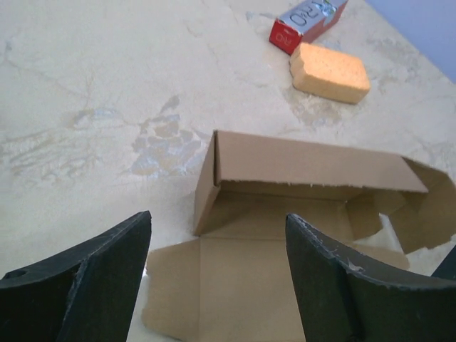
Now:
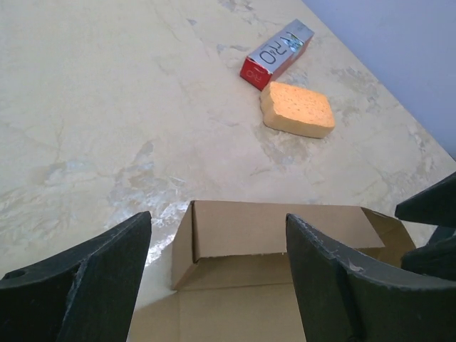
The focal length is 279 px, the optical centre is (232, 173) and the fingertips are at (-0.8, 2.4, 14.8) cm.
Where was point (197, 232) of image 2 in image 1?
[219, 159]
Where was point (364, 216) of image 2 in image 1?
[405, 163]
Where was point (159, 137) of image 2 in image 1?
[186, 93]
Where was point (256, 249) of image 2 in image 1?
[282, 177]
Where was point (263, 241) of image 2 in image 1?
[290, 172]
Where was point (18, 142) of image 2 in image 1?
[51, 89]
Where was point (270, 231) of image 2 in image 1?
[298, 163]
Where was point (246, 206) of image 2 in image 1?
[273, 140]
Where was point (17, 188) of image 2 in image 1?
[48, 129]
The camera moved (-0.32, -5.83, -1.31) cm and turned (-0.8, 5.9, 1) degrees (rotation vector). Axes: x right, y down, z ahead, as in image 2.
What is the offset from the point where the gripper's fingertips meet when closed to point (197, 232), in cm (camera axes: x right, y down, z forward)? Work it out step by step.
Same point in image 1: (219, 159)
Lens distortion: small
With the camera's turn undone = (219, 159) rotated by (0.8, -5.9, -1) degrees = (190, 155)
Shift in y = 155 - 232 = -77 px
Pixels from centre = 155 - 173 = -18 px
Depth = (focal length × move down - pixels from centre × move ahead) / shift = (279 × (-5.83) - (-18) × (-1.31)) / (-77) = (-1626.57 - 23.58) / (-77) = -1650.15 / (-77) = 21.4 cm
Right of the camera = (x - centre x) × depth / focal length = (197 - 232) × 21.4 / 279 = -2.7 cm
Down from the camera = (y - centre y) × depth / focal length = (232 - 173) × 21.4 / 279 = 4.5 cm
Offset = (right, down, depth) - fingertips = (-2.7, 4.5, 21.4) - (-0.8, 2.4, 14.8) = (-1.9, 2.1, 6.6) cm
Between the fingers? no
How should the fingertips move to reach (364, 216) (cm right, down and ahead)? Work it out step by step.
Same point in image 1: (405, 163)
Lens distortion: small
With the camera's turn undone = (405, 163) rotated by (0.8, -5.9, -1) degrees = (367, 157)
Shift in y = 157 - 216 = -59 px
Pixels from centre = 157 - 173 = -16 px
Depth = (focal length × move down - pixels from centre × move ahead) / shift = (279 × (-5.83) - (-16) × (-1.31)) / (-59) = (-1626.57 - 20.96) / (-59) = -1647.53 / (-59) = 27.9 cm
Right of the camera ≈ 13.4 cm
Down from the camera ≈ 4.4 cm
Offset = (right, down, depth) - fingertips = (13.4, 4.4, 27.9) - (-0.8, 2.4, 14.8) = (14.2, 2.0, 13.1) cm
Between the fingers? no
